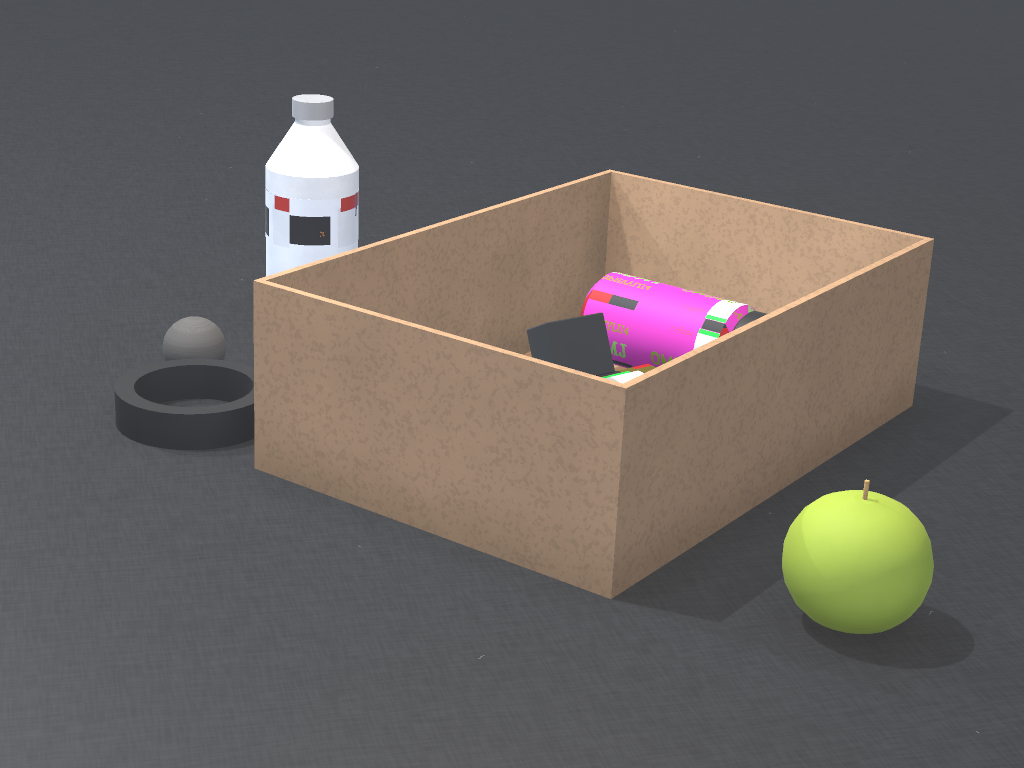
Question: What is the true 3D distance from the cube at x=574, y=344 to the ball at x=194, y=340?
a) 0.46 m b) 0.26 m
Answer: b)

Question: What's the camera depth reading for the ball at x=194, y=340?
a) 1.21 m b) 1.85 m
Answer: a)

Question: Straight-line distance, the spot at x=90, y=433 to the spot at x=873, y=273?
a) 0.25 m b) 0.50 m c) 1.01 m
Answer: b)

